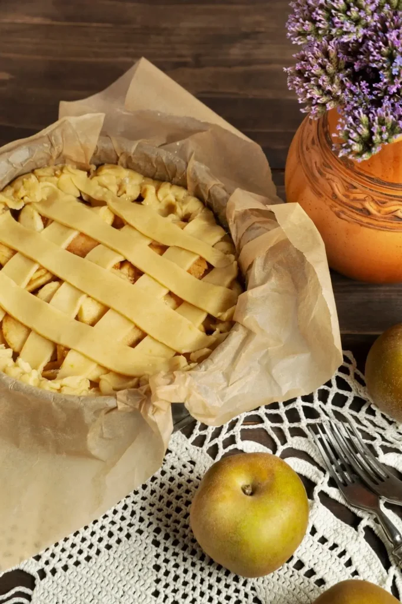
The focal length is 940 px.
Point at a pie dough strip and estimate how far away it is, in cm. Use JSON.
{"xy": [139, 255], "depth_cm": 64.2}
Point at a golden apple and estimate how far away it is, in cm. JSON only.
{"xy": [250, 513], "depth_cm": 55.3}
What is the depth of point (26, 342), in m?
0.612
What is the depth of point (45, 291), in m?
0.632
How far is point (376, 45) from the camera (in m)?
0.529
